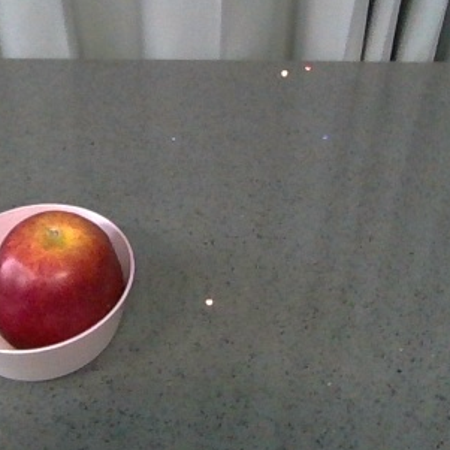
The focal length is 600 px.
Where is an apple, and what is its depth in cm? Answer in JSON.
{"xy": [54, 283], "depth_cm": 33.6}
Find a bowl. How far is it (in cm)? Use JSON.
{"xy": [59, 359], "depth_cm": 33.7}
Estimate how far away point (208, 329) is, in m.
0.39
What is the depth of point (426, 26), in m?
0.68
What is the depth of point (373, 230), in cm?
46.8
